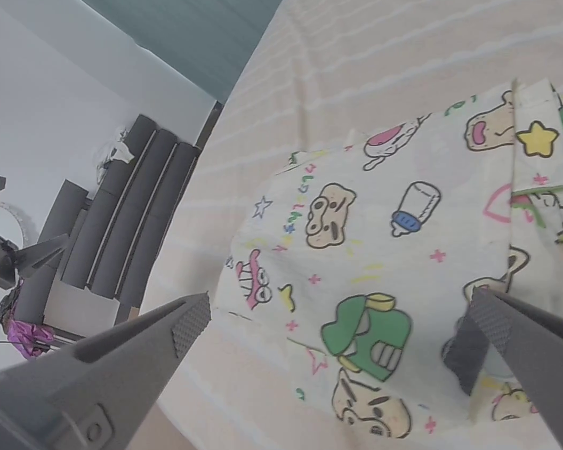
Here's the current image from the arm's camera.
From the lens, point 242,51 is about 1.67m away.
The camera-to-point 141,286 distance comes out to 1.74m.
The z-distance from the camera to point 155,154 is 1.84m.
